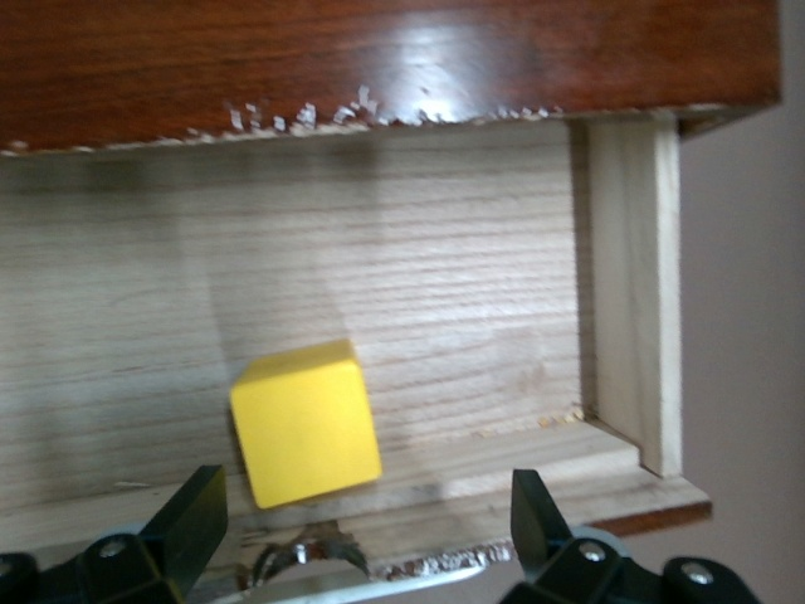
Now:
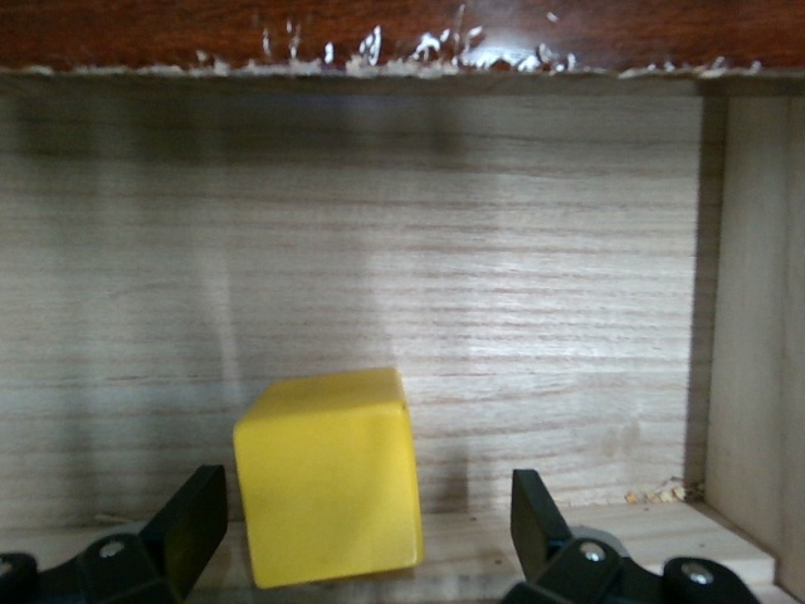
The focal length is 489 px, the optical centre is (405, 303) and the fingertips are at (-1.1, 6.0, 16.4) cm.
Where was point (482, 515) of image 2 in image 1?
[428, 447]
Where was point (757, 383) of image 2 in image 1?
[621, 323]
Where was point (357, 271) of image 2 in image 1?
[312, 265]
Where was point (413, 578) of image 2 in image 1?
[376, 492]
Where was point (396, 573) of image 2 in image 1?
[363, 488]
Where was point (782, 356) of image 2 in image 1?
[633, 301]
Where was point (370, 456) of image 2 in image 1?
[335, 402]
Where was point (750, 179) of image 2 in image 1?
[604, 170]
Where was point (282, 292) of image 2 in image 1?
[252, 287]
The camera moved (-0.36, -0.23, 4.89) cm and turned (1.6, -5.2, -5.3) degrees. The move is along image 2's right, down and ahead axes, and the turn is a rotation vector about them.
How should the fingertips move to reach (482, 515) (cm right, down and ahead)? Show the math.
In image 1: (428, 447)
Lens distortion: small
With the camera's turn undone = (428, 447) rotated by (-1.6, 5.2, 5.3) degrees = (459, 467)
Disparity in y = 467 - 515 = -48 px
Pixels from centre = 467 - 303 = 164 px
Depth = (focal length · move down - pixels from centre · move ahead) / disparity = (489 · (-0.23) - 164 · 4.89) / (-48) = (-112.47 - 801.96) / (-48) = -914.43 / (-48) = 19.1 cm
Right of the camera = (x - centre x) · depth / focal length = (482 - 405) · 19.1 / 489 = 3.0 cm
Down from the camera = (y - centre y) · depth / focal length = (515 - 303) · 19.1 / 489 = 8.3 cm
Offset = (right, down, depth) - fingertips = (3.0, 8.3, 19.1) - (-1.1, 6.0, 16.4) = (4.1, 2.3, 2.7) cm
Between the fingers? no
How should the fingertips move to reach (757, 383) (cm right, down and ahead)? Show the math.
In image 1: (621, 323)
Lens distortion: small
With the camera's turn undone = (621, 323) rotated by (-1.6, 5.2, 5.3) degrees = (673, 361)
Disparity in x = 673 - 757 = -84 px
Pixels from centre = 673 - 405 = 268 px
Depth = (focal length · move right - pixels from centre · move ahead) / disparity = (489 · (-0.36) - 268 · 4.89) / (-84) = (-176.04 - 1310.52) / (-84) = -1486.56 / (-84) = 17.7 cm
Right of the camera ≈ 12.9 cm
Down from the camera ≈ 2.9 cm
Offset = (right, down, depth) - fingertips = (12.9, 2.9, 17.7) - (-1.1, 6.0, 16.4) = (14.0, -3.1, 1.3) cm
Between the fingers? no
